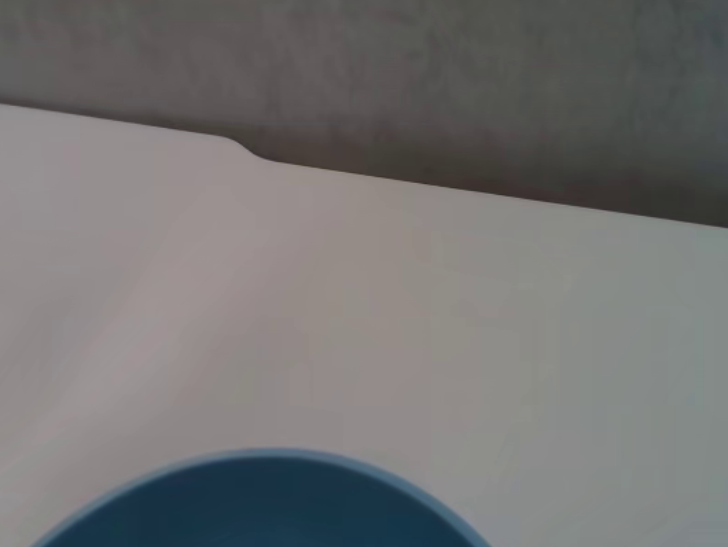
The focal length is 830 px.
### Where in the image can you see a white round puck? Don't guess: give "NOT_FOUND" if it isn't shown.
NOT_FOUND

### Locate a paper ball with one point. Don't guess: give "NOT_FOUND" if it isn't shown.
NOT_FOUND

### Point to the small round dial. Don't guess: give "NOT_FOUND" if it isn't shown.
NOT_FOUND

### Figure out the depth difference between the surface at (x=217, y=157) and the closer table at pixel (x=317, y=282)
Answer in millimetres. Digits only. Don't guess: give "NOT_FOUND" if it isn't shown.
123

